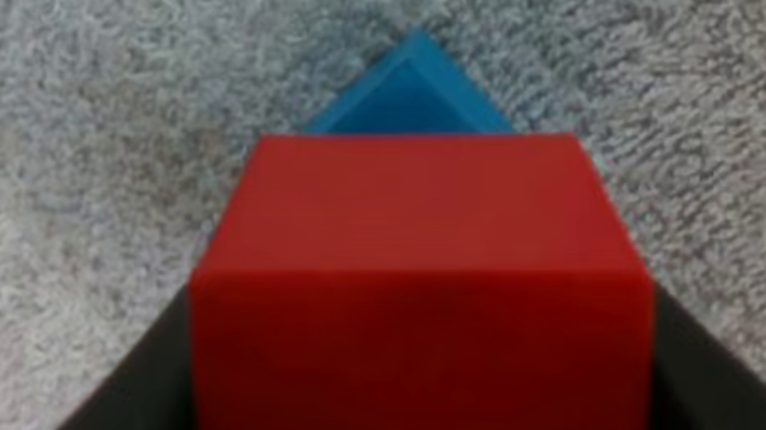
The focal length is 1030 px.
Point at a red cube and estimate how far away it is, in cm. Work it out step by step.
Location: (417, 295)
Opposite edges: (190, 296), (651, 296)
Size in the image = 651 - 190 = 461 px
True size ≈ 3.9 cm
Depth = focal length · true size / size in the image = 1030 · 3.9 / 461 = 8.7 cm
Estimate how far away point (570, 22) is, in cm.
17.9
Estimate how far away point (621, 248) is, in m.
0.09
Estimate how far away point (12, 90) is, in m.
0.19
